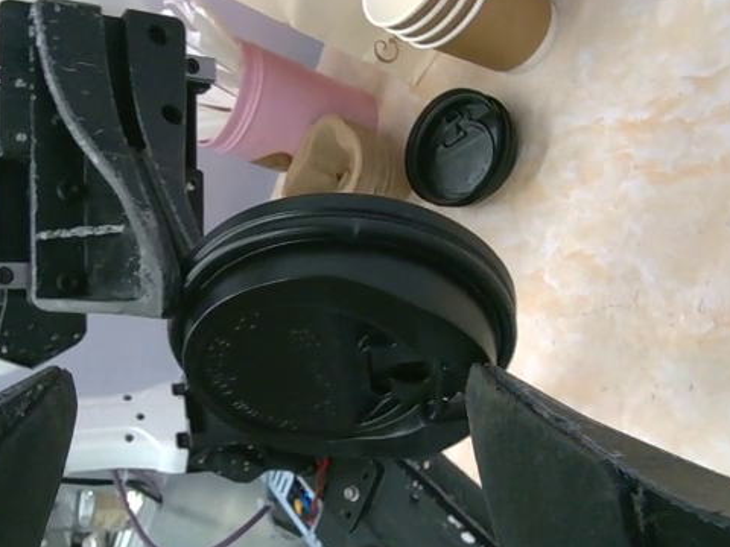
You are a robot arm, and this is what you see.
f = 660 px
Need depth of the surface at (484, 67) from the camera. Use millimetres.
About 570 mm.
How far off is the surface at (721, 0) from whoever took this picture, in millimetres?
About 427 mm.
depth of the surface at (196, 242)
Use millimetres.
About 162 mm.
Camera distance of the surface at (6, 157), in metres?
About 0.204 m.
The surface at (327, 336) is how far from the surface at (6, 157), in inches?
About 5.2 in.
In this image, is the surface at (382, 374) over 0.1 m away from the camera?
Yes.
